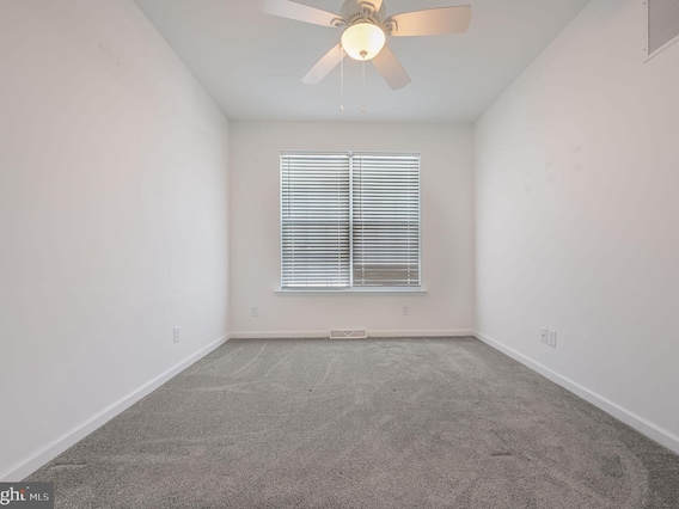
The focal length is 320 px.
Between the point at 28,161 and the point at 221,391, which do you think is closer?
the point at 28,161

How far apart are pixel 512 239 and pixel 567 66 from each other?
1466 millimetres

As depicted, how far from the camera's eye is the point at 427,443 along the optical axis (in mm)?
1598

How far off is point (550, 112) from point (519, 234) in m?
1.05

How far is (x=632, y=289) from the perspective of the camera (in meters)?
1.74

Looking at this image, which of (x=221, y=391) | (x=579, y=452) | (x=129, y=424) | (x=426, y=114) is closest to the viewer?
(x=579, y=452)

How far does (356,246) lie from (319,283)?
0.65 meters

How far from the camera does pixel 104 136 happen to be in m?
1.92

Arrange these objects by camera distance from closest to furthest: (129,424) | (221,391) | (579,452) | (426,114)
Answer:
1. (579,452)
2. (129,424)
3. (221,391)
4. (426,114)

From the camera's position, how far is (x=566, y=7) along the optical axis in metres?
2.08

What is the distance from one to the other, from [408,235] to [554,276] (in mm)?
1817

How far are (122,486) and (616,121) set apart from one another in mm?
3137

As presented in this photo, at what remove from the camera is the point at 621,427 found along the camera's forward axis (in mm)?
1709

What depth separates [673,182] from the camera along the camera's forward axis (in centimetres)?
151

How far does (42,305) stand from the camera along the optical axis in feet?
4.99

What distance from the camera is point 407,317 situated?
3.93 meters

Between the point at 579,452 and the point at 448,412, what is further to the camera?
the point at 448,412

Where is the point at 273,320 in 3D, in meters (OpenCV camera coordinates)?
(-0.80, 0.81, 3.93)

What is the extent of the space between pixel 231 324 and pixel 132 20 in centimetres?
296

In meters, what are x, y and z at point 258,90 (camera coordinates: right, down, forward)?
(-0.79, -1.63, 3.20)

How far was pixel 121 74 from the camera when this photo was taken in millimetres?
2056

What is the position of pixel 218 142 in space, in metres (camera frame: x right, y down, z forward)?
(-1.34, -1.24, 3.63)

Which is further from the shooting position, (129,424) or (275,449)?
(129,424)
